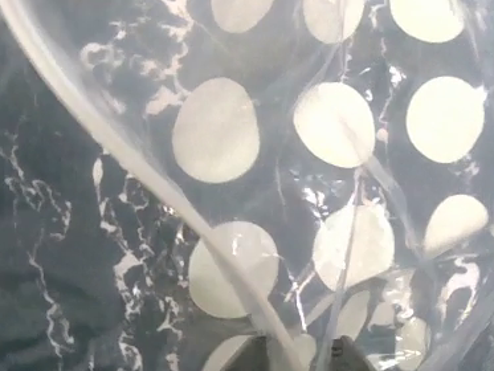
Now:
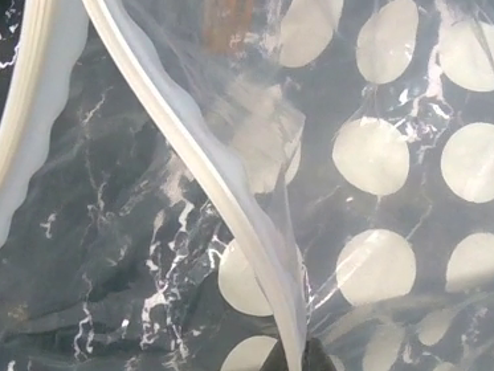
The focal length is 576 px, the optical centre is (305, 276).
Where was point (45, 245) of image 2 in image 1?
out of view
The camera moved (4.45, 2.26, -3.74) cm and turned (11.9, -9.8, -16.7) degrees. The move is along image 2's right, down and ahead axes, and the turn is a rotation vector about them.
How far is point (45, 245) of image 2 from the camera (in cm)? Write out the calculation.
Match in image 1: out of view, so can't triangulate
Depth ≈ 34.9 cm
